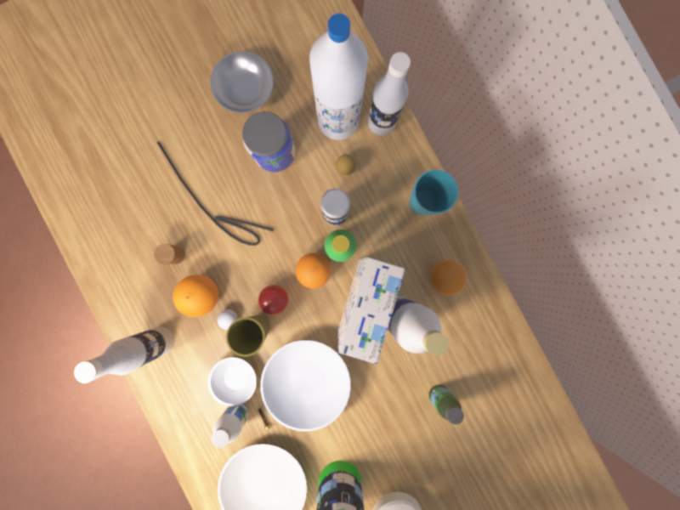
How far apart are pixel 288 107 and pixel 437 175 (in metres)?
0.348

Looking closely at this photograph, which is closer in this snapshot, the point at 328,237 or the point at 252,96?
the point at 328,237

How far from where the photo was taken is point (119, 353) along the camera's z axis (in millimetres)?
607

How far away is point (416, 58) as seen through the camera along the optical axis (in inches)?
49.28

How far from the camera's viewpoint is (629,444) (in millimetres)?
1209

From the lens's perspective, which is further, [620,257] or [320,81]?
[620,257]

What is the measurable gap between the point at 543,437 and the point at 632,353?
399 mm

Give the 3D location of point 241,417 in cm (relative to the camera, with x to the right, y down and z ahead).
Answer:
(-18.9, 31.3, 71.6)

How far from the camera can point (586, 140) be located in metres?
0.755

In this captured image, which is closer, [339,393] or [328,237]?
[328,237]

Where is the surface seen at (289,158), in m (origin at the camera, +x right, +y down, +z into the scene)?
(-0.102, -0.194, 0.748)

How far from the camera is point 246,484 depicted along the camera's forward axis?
0.762 metres

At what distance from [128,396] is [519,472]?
1.484 m

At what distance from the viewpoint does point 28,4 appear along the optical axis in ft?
2.610

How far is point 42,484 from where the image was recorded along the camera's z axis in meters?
1.538

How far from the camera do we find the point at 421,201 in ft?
2.570

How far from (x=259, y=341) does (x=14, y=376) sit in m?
1.485
